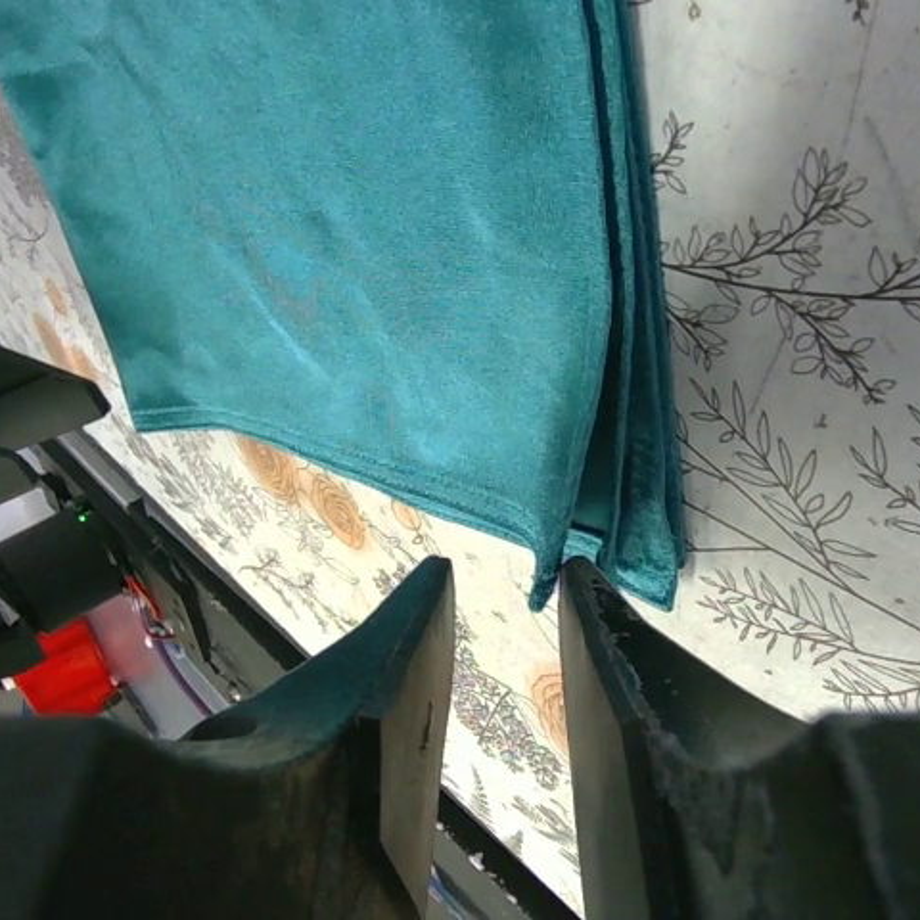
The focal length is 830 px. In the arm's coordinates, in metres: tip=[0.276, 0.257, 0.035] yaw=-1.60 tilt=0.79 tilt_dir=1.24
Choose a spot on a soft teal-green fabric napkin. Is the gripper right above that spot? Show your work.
Soft teal-green fabric napkin: pixel (347, 173)
Spot straight below the gripper: (593, 506)
Gap right in the image ≈ -0.072 m
Gap up in the image ≈ 0.049 m
Image right, in the arm's axes = (cos(yaw), sin(yaw)) = (cos(-1.60), sin(-1.60)) = (-0.029, -1.000)
Image up, in the arm's axes = (-sin(yaw), cos(yaw)) = (1.000, -0.029)
Move = gap right · image right + gap up · image up = -0.072 · (-0.029, -1.000) + 0.049 · (1.000, -0.029) = (0.051, 0.071) m
Goal = tip + move = (0.276, 0.257) + (0.051, 0.071) = (0.327, 0.328) m
Distance to move = √(0.051² + 0.071²) = 0.087 m
Lined up (within 0.02 m)? 0.087 ≥ 0.02, so no
